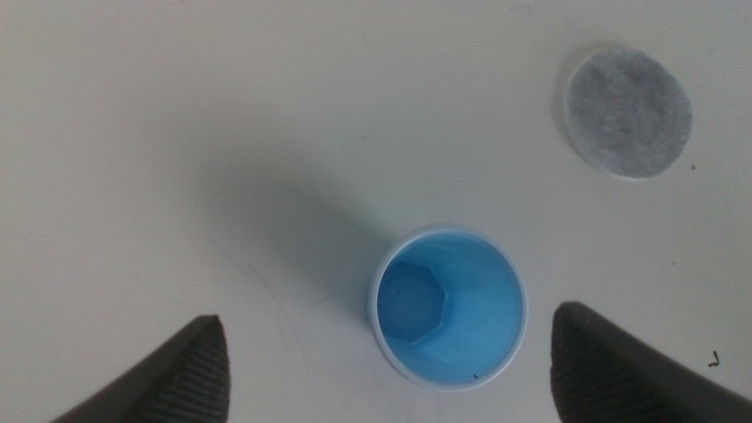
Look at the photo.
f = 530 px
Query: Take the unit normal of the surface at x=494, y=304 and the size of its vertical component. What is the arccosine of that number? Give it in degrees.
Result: 81
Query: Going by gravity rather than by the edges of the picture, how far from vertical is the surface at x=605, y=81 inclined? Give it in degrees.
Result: 88
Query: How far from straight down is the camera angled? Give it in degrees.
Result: 15
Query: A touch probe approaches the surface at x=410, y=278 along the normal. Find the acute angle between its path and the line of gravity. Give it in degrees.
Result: 5
